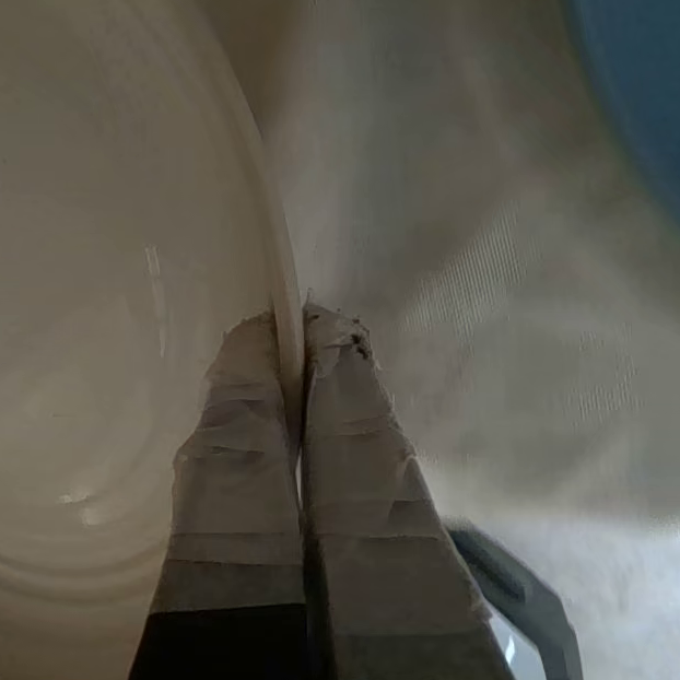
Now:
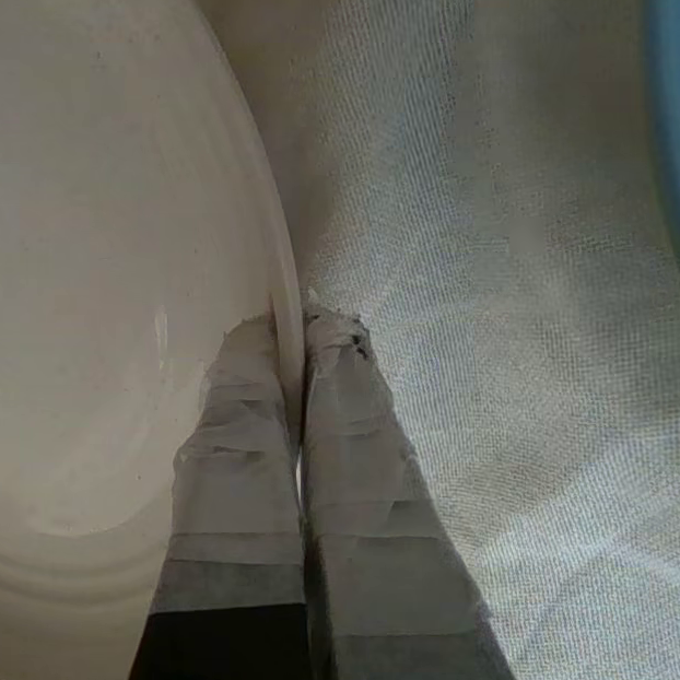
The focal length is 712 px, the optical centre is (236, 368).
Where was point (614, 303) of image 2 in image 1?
[517, 61]
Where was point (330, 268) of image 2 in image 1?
[287, 43]
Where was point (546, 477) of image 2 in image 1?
[453, 224]
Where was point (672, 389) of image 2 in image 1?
[555, 132]
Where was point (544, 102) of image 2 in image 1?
out of view
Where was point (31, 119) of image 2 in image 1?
out of view
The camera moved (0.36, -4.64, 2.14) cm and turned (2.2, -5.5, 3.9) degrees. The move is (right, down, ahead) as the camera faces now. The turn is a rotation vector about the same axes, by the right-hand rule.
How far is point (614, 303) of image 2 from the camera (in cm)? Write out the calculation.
In image 1: (517, 61)
Lens distortion: small
Without the rotation = (517, 61) rotated by (-2.2, 5.5, -3.9) degrees = (572, 60)
Shift in y = 60 − 303 = -243 px
Pixels from centre = 60 − 368 = -308 px
Depth = (focal length × move down − pixels from centre × move ahead) ÷ shift = (712 × (-4.64) − (-308) × 2.14) ÷ (-243) = (-3303.68 − (-659.12)) ÷ (-243) = -2644.56 ÷ (-243) = 10.9 cm
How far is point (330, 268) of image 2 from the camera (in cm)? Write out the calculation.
In image 1: (287, 43)
Lens distortion: small
Without the rotation = (287, 43) rotated by (-2.2, 5.5, -3.9) degrees = (334, 67)
Shift in y = 67 − 268 = -201 px
Pixels from centre = 67 − 368 = -301 px
Depth = (focal length × move down − pixels from centre × move ahead) ÷ shift = (712 × (-4.64) − (-301) × 2.14) ÷ (-201) = (-3303.68 − (-644.14)) ÷ (-201) = -2659.54 ÷ (-201) = 13.2 cm
